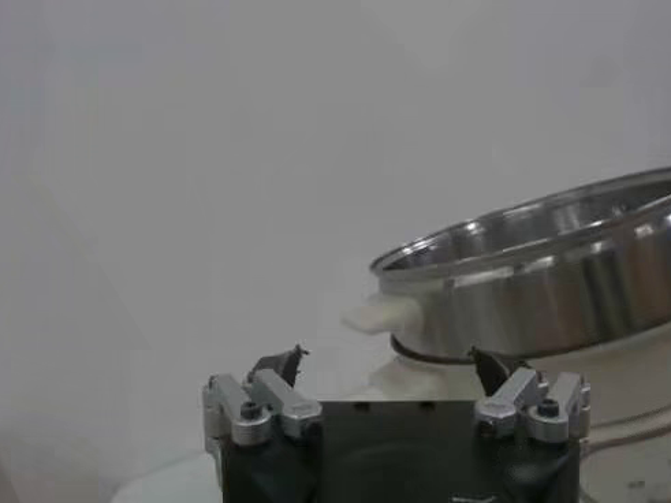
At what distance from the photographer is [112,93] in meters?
0.656

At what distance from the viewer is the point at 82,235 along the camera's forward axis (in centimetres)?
66.6

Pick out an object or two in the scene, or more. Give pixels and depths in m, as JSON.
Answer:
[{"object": "steamer", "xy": [580, 275], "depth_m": 0.261}]

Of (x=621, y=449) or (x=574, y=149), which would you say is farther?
(x=574, y=149)

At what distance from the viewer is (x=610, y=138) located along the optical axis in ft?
2.532

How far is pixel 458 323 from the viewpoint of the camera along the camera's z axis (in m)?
0.297

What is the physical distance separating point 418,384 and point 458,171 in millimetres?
482

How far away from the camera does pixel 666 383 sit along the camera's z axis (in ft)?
0.878

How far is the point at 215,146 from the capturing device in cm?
67.9

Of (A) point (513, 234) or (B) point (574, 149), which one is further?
(B) point (574, 149)

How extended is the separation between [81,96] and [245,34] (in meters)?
0.246

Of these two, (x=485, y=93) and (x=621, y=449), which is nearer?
(x=621, y=449)

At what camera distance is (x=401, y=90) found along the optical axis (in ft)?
2.334

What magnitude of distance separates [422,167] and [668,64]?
1.693ft

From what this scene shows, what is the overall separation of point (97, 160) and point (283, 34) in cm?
32.6

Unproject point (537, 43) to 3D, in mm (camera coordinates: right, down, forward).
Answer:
(343, -352, 745)

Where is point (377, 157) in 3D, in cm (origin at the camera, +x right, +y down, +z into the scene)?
(6.8, -14.7, 71.1)

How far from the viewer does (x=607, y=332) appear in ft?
0.857
